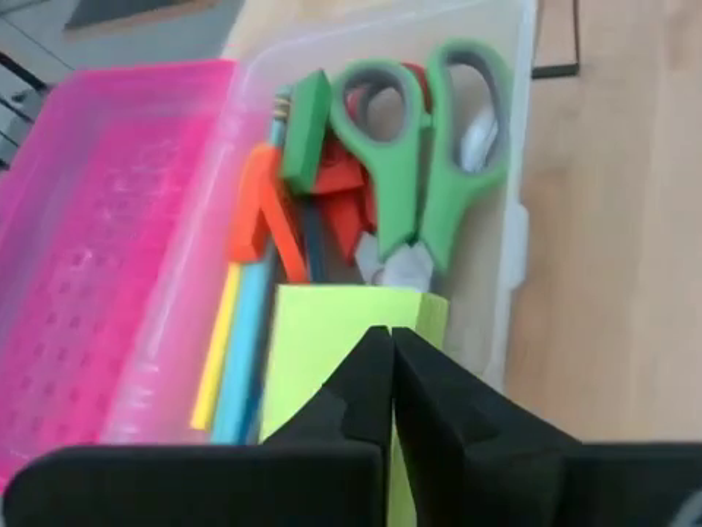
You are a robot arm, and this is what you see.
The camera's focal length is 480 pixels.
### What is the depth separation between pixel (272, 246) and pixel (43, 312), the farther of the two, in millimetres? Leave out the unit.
57

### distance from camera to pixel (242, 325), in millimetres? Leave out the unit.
182

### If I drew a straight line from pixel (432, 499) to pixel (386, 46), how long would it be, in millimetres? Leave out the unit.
181

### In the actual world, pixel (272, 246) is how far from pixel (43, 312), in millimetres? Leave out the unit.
147

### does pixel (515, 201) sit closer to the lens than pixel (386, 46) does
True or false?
True.

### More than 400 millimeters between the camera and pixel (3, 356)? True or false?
False.

